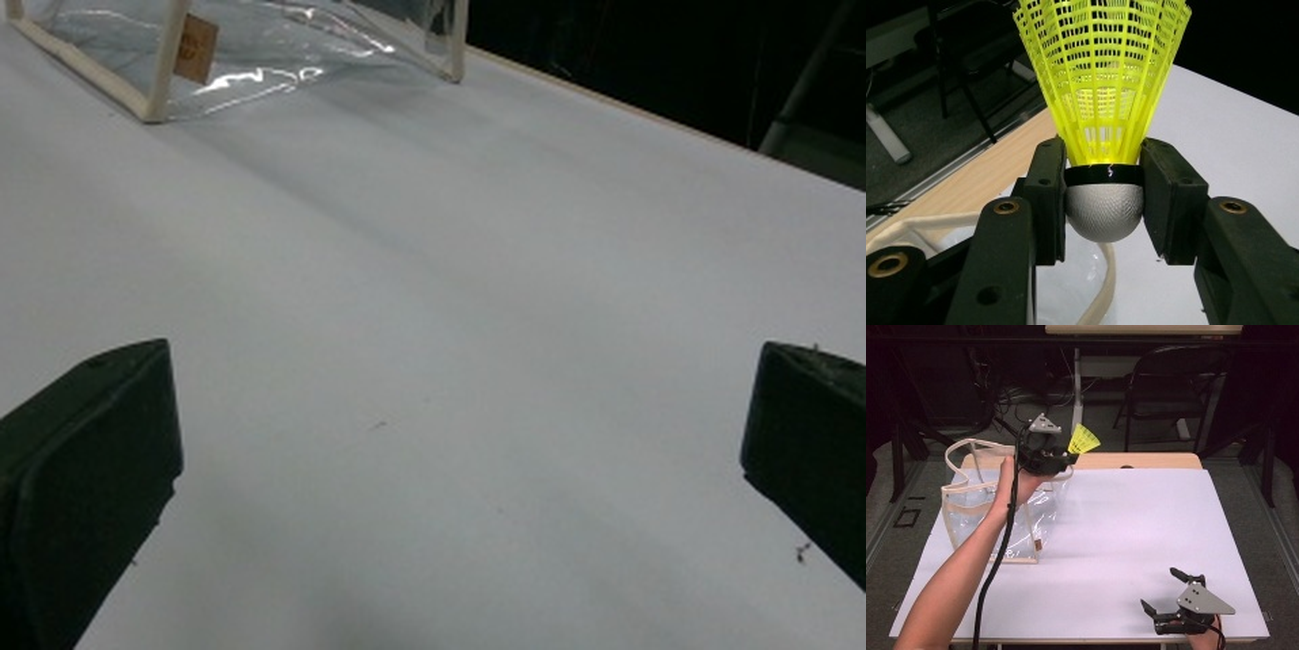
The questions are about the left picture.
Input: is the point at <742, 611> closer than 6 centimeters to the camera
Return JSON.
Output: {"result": false}
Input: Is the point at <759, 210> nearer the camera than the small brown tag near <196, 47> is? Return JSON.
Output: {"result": false}
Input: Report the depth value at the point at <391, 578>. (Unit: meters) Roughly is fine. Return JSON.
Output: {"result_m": 0.14}
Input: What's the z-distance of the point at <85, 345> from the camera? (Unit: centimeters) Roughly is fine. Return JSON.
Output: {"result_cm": 18}
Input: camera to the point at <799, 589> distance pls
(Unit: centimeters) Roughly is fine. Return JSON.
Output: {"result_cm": 15}
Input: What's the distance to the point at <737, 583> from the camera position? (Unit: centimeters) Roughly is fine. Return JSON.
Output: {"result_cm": 15}
